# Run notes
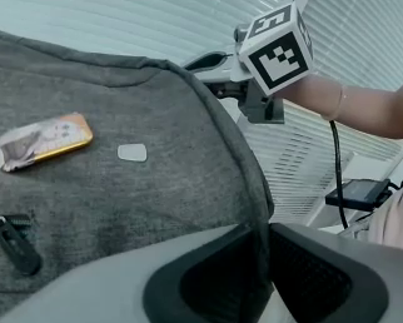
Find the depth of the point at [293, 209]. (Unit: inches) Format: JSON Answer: {"result_in": 33.5}
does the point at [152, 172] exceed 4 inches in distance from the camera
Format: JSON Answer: {"result": true}
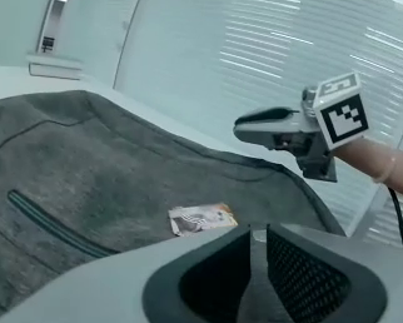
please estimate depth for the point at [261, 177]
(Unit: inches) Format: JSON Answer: {"result_in": 12.2}
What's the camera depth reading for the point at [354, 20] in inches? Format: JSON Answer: {"result_in": 12.0}
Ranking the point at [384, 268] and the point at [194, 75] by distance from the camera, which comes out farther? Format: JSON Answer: {"result": "point at [194, 75]"}
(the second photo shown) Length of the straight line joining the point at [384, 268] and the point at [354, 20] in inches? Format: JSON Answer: {"result_in": 23.4}
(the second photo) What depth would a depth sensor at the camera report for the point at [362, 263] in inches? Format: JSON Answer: {"result_in": 2.0}
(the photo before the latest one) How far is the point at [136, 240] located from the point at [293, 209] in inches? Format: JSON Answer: {"result_in": 35.6}
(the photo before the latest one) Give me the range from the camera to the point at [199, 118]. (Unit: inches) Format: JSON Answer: {"result_in": 7.2}
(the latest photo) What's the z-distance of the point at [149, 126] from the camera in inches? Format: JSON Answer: {"result_in": 13.5}
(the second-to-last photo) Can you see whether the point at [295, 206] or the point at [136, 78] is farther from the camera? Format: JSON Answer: {"result": "point at [295, 206]"}
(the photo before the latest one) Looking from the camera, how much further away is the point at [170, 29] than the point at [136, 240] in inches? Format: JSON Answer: {"result_in": 10.9}
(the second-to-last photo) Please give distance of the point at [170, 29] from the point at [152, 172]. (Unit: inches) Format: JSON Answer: {"result_in": 15.6}
